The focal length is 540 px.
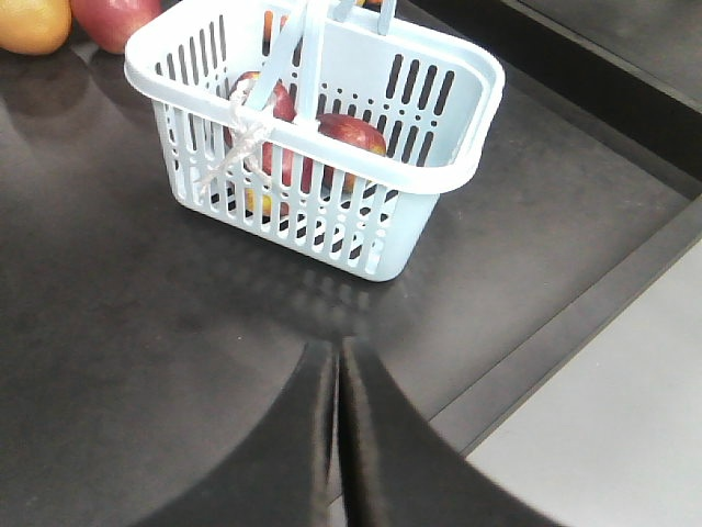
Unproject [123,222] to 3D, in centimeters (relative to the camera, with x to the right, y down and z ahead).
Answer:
(-18.2, -1.9, 47.3)

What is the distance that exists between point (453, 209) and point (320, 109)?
0.17 metres

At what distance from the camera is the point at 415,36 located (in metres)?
0.47

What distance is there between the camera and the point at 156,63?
1.363ft

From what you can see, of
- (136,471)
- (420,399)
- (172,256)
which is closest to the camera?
(136,471)

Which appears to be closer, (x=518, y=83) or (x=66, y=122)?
(x=66, y=122)

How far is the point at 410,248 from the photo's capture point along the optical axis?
0.44 meters

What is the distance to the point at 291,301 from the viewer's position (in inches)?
17.39

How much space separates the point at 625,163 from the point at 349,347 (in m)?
0.63

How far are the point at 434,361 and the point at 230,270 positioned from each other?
18.1 cm

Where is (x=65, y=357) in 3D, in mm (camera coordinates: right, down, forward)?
(-187, 79, 384)

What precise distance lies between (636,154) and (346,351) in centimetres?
66.6

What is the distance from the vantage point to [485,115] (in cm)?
40.2

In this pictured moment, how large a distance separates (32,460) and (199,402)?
0.336ft

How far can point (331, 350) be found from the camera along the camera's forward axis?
0.11m

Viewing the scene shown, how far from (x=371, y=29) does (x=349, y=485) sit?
1.489 ft

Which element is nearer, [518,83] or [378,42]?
[378,42]

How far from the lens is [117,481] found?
0.34 meters

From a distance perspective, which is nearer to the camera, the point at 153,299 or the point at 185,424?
the point at 185,424

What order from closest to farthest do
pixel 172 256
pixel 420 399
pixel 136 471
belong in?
1. pixel 136 471
2. pixel 420 399
3. pixel 172 256

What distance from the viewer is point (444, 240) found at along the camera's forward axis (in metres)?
0.51

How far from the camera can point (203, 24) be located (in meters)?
0.47

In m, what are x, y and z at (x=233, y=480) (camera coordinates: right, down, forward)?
(-0.012, 0.029, 0.068)
